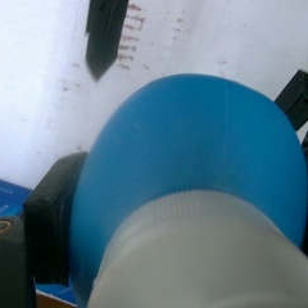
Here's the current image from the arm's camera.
In this picture, how far from the camera is the white cap at (210, 256), in centimeters? -> ~5.4 cm.
For this image, determine the depth of the blue bottle at (198, 148). (Unit: centimeters) -> ~7.9 cm.
Where along the depth axis is pixel (85, 105), counting from the camera, in centimeters? -> ~34.8 cm.
How far into the scene is pixel (34, 105), counting from the camera, in centimeters? -> ~35.1 cm.
Camera distance of pixel (127, 266), in centimeters? -> ~5.6 cm.
How much distance separates the camera from pixel (152, 34), in centimeters? -> ~32.3 cm.
Could you work out the distance between the blue bottle at (198, 148) and the white cap at (210, 256), in centimeters? -> ~3.2 cm.
Can you measure pixel (85, 105) to pixel (34, 105), in centimeters? -> ~6.9 cm.
